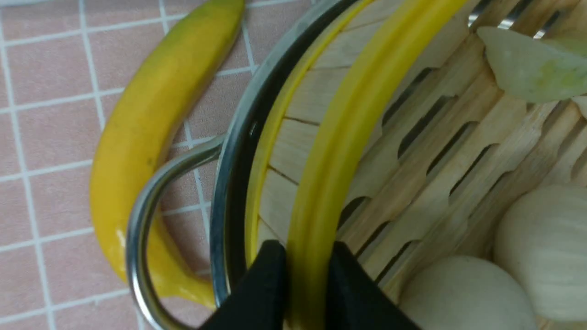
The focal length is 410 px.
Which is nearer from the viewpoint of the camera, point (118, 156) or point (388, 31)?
point (388, 31)

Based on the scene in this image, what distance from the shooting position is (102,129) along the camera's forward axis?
24.0cm

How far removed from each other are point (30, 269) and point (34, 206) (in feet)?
0.114

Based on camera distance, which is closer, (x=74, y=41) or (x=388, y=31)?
(x=388, y=31)

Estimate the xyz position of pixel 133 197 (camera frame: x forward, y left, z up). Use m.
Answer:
(0.213, 0.081, -0.016)

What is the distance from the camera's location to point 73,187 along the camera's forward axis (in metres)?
0.236

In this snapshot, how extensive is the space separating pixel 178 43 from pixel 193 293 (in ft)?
0.437

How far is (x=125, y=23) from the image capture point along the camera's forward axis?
24.7 centimetres

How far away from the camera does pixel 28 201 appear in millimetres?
233

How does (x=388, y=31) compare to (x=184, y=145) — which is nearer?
(x=388, y=31)

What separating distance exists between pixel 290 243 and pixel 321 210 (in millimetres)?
12

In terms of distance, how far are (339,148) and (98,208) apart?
0.162 m

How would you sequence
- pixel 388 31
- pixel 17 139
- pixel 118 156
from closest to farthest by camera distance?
pixel 388 31
pixel 118 156
pixel 17 139

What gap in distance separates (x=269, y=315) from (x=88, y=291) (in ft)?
0.635

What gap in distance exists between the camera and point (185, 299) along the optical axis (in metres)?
0.237

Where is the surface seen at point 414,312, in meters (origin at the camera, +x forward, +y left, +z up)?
(0.161, -0.047, -0.058)

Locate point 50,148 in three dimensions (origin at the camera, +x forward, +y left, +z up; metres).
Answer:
(0.236, 0.137, 0.009)

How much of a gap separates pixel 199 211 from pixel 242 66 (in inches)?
3.55

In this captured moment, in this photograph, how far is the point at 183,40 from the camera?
22.2 centimetres

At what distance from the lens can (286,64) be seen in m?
0.182

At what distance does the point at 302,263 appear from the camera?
10.1cm

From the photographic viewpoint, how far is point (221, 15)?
230mm

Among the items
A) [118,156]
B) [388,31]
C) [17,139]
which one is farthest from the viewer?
[17,139]
